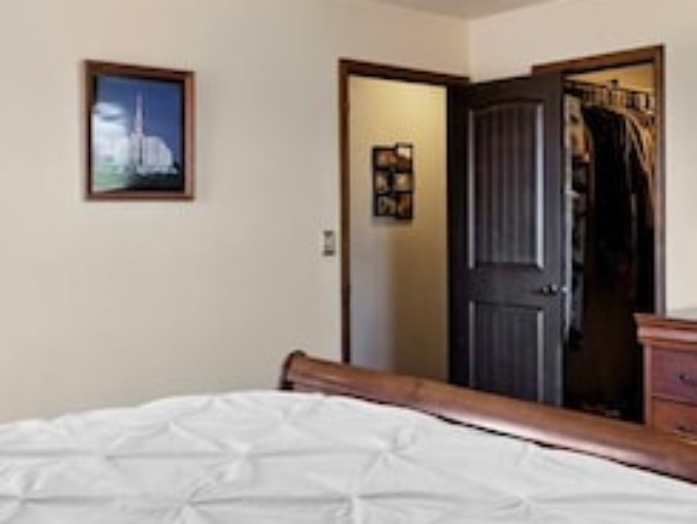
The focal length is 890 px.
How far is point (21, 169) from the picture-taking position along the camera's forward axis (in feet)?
12.0

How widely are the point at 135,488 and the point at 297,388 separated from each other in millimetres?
1143

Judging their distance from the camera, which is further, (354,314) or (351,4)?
(354,314)

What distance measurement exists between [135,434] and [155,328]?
1887 mm

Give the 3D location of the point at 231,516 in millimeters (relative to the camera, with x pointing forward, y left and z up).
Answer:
(1523, 180, -414)

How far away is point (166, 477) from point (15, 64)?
7.81 ft

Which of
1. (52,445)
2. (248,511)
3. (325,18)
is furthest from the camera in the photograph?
(325,18)

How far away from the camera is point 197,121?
406 centimetres

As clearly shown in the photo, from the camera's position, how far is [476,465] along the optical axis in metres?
1.73

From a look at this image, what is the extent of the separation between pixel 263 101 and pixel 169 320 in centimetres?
108

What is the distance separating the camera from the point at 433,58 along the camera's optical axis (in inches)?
189

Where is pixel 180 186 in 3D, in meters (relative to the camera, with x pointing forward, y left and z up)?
(4.02, 0.70, 0.33)

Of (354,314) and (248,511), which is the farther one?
(354,314)

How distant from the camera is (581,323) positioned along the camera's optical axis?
14.4 feet

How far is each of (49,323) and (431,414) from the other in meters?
1.97

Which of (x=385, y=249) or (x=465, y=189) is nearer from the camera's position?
(x=465, y=189)

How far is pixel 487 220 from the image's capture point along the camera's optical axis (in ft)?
15.2

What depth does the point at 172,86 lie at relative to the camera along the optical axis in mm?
3983

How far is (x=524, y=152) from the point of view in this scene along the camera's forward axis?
4388 mm

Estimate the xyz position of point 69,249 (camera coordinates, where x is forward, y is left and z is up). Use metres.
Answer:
(3.78, 1.08, 0.06)

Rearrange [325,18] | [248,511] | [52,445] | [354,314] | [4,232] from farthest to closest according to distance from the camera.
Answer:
[354,314]
[325,18]
[4,232]
[52,445]
[248,511]

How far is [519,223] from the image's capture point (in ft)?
14.5

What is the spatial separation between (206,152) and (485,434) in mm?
2448
